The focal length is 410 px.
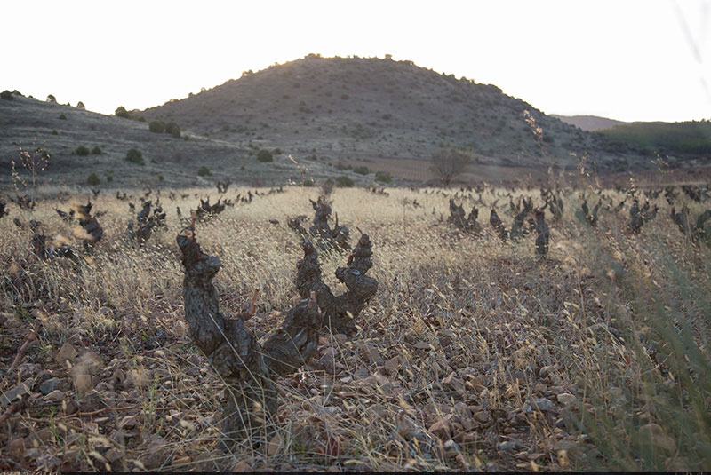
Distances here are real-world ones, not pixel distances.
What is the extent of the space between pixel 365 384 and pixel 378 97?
251 ft

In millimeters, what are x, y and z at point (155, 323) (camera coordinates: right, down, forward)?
(-1866, 803, 3777)

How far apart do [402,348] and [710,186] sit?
53.6 ft

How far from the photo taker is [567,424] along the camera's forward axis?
223 cm

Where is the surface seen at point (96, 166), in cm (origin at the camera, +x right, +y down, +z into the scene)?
(-1570, -431, 2459)

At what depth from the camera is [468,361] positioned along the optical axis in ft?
10.1

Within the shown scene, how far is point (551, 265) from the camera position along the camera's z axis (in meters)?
5.64

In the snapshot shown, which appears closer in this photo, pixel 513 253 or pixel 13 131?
pixel 513 253

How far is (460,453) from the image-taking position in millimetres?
1989

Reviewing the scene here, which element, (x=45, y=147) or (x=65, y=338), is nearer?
(x=65, y=338)

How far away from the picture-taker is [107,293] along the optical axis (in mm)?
4359

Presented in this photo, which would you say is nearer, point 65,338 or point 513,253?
point 65,338

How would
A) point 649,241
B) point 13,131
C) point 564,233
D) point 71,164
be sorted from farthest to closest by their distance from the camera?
1. point 13,131
2. point 71,164
3. point 564,233
4. point 649,241

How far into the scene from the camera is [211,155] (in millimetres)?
31797

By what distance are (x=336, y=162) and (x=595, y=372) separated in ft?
115

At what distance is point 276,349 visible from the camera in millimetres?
2244

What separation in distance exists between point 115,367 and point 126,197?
1536 centimetres

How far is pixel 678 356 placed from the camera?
2.44 meters

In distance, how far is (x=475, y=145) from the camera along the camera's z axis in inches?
2165

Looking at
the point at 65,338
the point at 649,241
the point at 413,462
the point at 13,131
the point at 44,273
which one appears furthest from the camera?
the point at 13,131

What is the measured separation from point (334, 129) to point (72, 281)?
180 feet

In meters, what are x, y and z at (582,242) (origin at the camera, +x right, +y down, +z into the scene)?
(3.24, 0.08, 5.80)

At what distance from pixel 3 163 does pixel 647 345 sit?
2932cm
